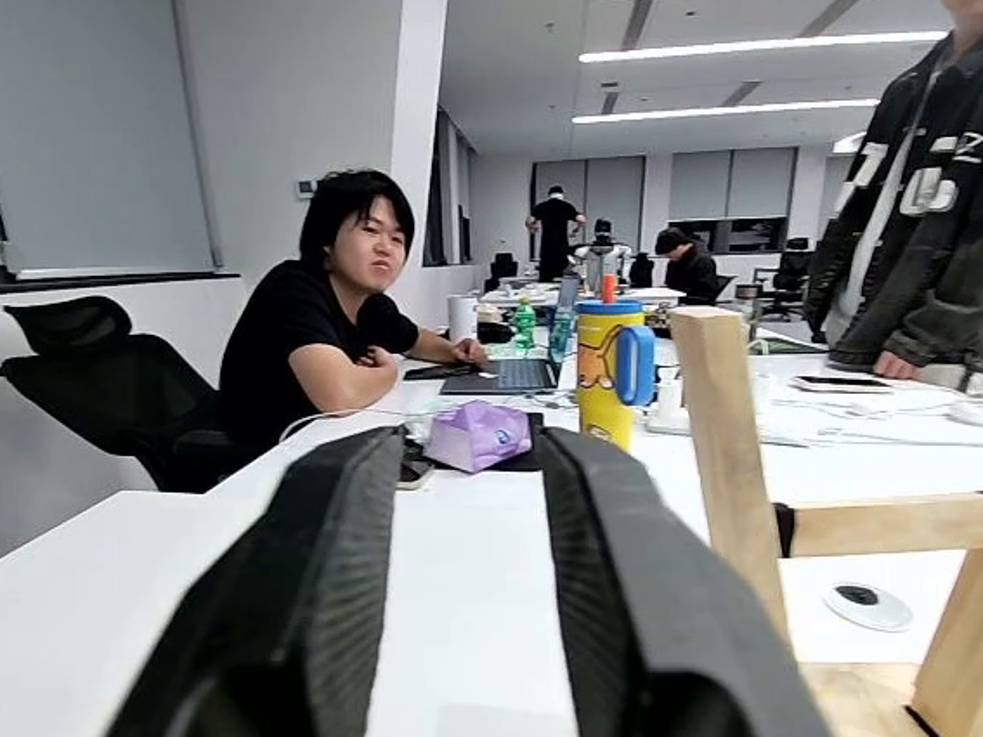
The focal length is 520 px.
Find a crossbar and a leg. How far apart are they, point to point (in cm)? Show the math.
Crossbar: at (893, 524), depth ~ 23.7 cm
Leg: at (730, 455), depth ~ 22.6 cm
Gap in the image plane ~ 8.6 cm
Depth gap = 23.7 - 22.6 = 1.1 cm
Straight-line distance = sqrt(gap in the image plane**2 + depth gap**2) = sqrt(8.6**2 + 1.1**2) = 8.7 cm
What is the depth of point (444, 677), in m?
0.34
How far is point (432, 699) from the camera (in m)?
0.32
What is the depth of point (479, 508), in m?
0.57
